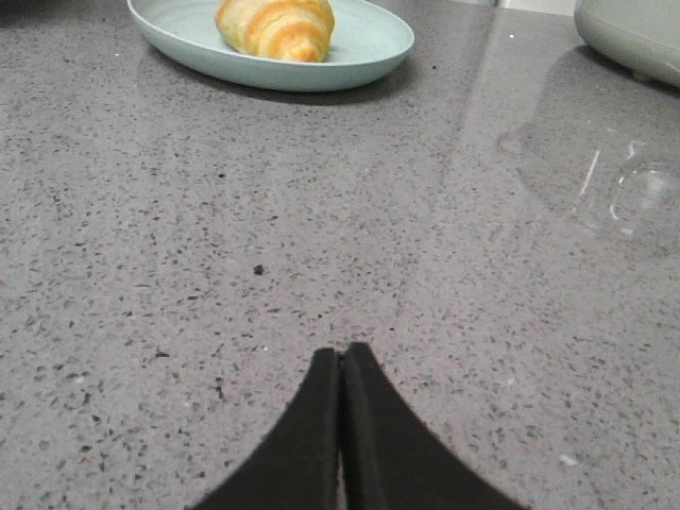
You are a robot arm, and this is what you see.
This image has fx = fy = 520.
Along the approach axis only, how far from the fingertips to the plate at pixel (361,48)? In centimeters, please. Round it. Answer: It's 35 centimeters.
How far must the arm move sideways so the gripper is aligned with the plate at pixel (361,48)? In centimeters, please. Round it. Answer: Roughly 2 centimeters right for the plate at pixel (361,48).
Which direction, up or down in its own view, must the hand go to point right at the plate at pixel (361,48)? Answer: Up in the wrist-cam view.
